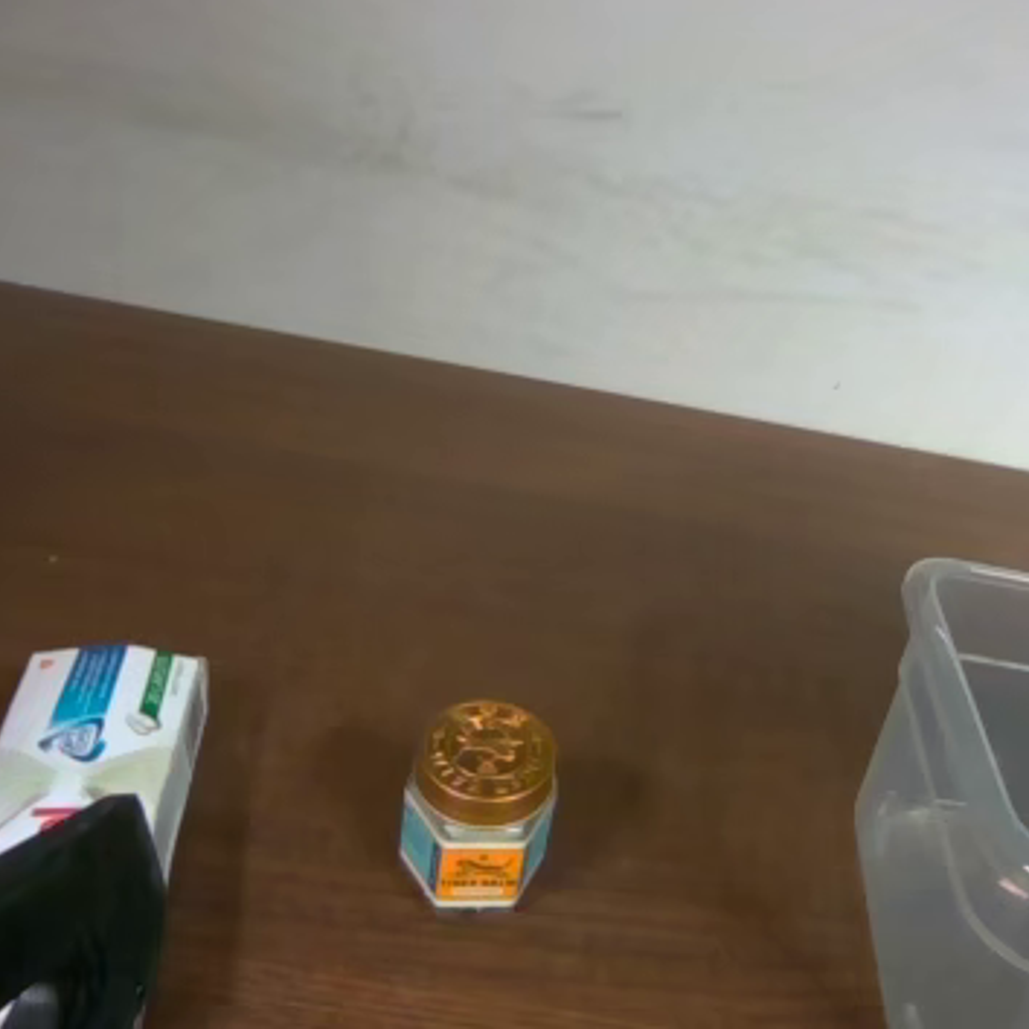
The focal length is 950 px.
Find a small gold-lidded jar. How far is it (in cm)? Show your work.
Position in the image: (483, 780)
Edge pixels: (473, 909), (483, 700)
Size in the image = √((483 − 473)² + (909 − 700)²) = 209 px
Physical size ≈ 6.0 cm
Distance = focal length × physical size / size in the image = 950 × 6.0 / 209 = 27.3 cm
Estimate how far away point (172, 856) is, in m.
0.273
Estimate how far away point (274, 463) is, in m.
0.473
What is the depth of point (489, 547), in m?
0.444
